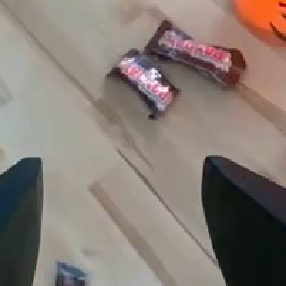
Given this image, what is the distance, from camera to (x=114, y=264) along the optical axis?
0.410m

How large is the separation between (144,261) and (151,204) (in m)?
0.049

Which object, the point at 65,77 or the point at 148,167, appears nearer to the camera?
the point at 148,167

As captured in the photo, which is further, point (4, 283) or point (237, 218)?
point (237, 218)

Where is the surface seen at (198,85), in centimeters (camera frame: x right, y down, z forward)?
(5.2, -5.5, 45.3)

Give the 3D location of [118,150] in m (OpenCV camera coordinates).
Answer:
(-0.024, 0.006, 0.443)

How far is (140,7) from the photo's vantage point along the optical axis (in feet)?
1.611

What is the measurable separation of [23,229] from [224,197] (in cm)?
4.1

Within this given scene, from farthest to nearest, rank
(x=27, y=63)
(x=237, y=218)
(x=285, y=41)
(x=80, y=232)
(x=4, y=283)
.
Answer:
(x=27, y=63)
(x=285, y=41)
(x=80, y=232)
(x=237, y=218)
(x=4, y=283)

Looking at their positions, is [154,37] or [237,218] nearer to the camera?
[237,218]

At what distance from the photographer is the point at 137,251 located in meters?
0.411

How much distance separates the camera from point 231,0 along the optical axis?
18.82 inches

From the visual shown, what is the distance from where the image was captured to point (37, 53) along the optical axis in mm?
490

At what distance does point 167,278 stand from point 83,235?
8.1 centimetres

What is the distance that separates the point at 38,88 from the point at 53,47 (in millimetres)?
50

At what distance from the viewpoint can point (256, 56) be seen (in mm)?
455

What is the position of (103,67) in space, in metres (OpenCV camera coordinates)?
(-0.042, -0.078, 0.474)

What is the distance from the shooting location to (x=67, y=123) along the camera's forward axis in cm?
45.9

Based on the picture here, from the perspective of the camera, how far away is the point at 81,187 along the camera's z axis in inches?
17.15

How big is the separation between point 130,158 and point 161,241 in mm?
80

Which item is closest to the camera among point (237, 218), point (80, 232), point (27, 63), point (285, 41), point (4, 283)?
point (4, 283)

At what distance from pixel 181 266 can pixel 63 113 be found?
0.602 ft

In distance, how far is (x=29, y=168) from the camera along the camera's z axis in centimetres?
9.8
